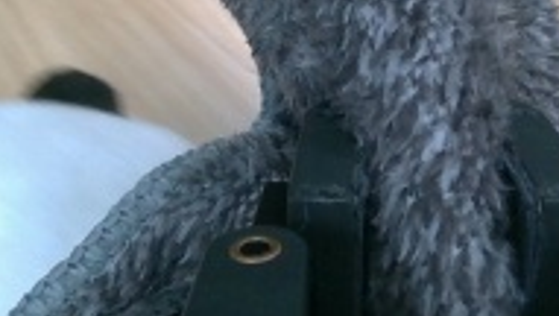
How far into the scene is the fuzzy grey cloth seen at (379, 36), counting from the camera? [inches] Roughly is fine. About 3 inches
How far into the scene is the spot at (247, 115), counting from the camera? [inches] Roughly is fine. About 11 inches
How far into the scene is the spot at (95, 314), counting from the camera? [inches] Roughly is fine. About 4 inches
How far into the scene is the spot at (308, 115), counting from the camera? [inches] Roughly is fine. About 4 inches
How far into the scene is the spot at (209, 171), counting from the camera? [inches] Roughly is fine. About 4 inches
